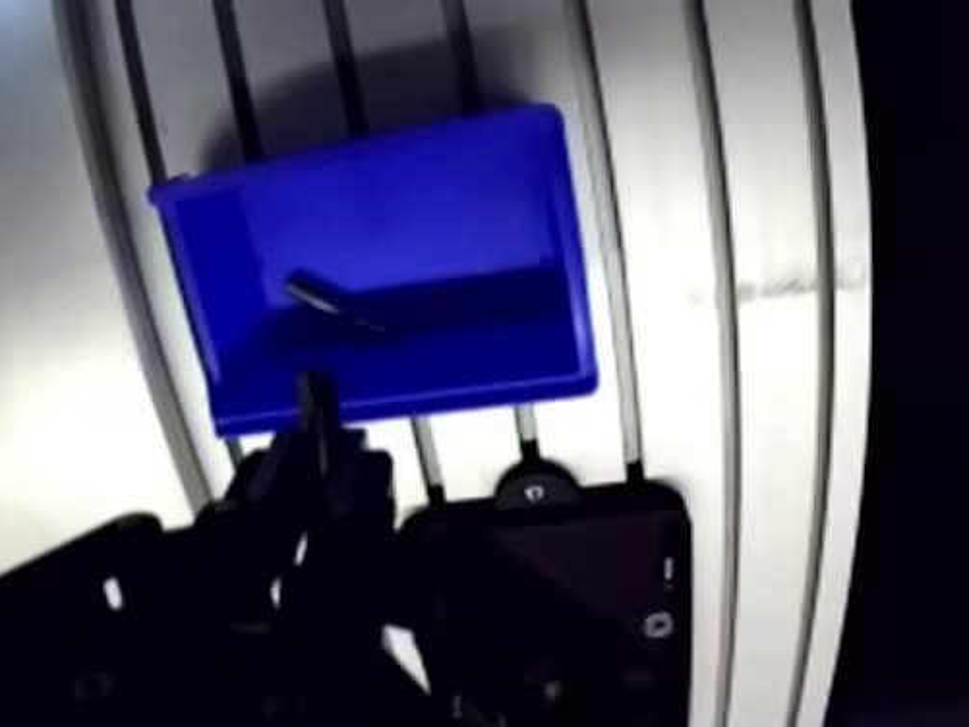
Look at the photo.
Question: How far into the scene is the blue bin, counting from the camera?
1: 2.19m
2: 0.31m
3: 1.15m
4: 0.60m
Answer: 2

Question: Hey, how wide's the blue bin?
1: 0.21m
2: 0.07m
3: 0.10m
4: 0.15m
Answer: 3

